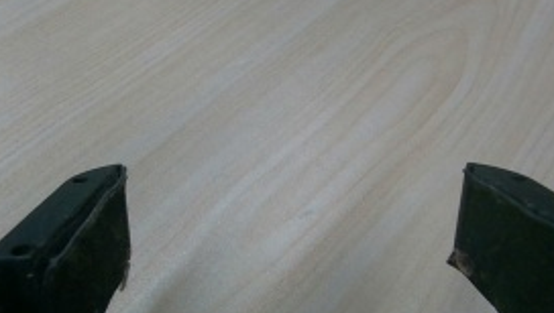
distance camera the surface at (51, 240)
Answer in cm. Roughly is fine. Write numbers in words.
Seven centimetres.

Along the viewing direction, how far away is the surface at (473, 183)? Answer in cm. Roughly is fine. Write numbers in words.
Nine centimetres.

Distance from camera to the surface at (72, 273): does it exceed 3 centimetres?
Yes.

